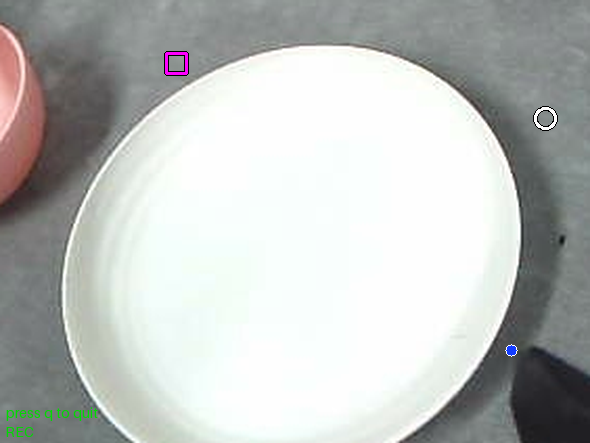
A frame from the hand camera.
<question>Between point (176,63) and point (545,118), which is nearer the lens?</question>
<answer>Point (545,118).</answer>
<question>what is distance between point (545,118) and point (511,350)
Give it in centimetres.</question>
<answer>Around 10.6 cm.</answer>
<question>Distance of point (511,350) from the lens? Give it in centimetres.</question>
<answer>Around 38.1 cm.</answer>
